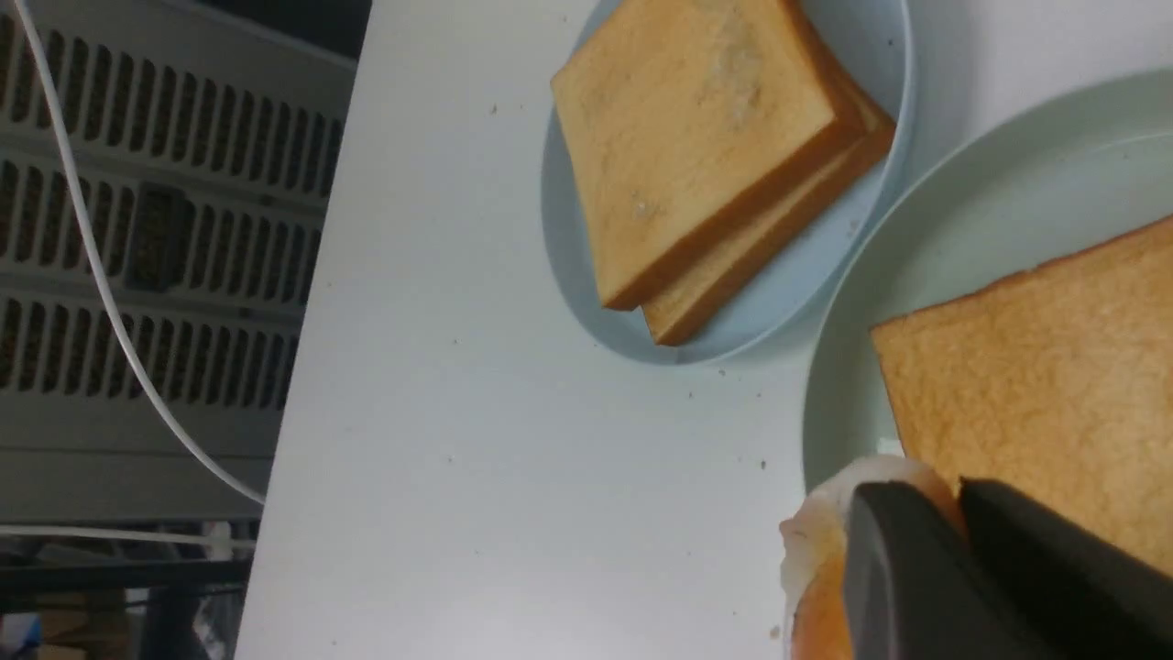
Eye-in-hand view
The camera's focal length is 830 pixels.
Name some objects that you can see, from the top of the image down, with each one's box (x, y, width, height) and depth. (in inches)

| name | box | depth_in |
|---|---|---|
| toasted bread slice | [552, 0, 311, 309] | 12.3 |
| light blue plate | [542, 0, 373, 364] | 11.4 |
| gray plastic crate | [0, 0, 355, 520] | 31.7 |
| toasted bread slice | [642, 62, 252, 284] | 12.8 |
| light blue plate | [803, 70, 370, 420] | 9.3 |
| toasted bread slice | [872, 217, 301, 358] | 8.6 |

